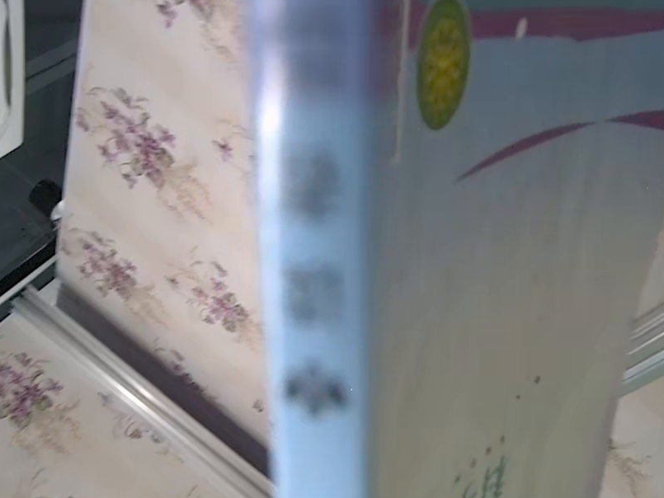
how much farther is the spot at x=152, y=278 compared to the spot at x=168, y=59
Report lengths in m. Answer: 0.206
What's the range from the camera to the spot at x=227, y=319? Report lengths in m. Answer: 0.747
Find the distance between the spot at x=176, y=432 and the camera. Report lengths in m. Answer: 0.812
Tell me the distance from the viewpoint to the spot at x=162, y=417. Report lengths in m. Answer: 0.813
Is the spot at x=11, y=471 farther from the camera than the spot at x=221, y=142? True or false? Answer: true
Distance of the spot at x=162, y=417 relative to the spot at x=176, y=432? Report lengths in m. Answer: 0.031
